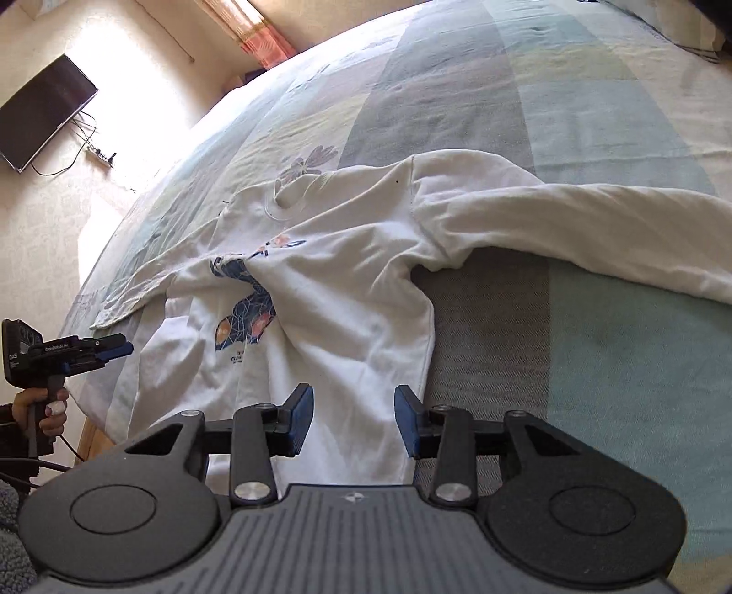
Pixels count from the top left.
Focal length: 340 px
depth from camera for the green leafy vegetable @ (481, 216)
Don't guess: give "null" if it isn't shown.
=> null
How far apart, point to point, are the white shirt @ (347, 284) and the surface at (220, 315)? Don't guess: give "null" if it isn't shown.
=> 0.167 metres.
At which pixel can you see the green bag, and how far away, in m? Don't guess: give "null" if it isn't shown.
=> null
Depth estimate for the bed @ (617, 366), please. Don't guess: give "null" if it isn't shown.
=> 0.148 metres.
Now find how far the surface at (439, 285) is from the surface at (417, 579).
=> 0.215 metres.
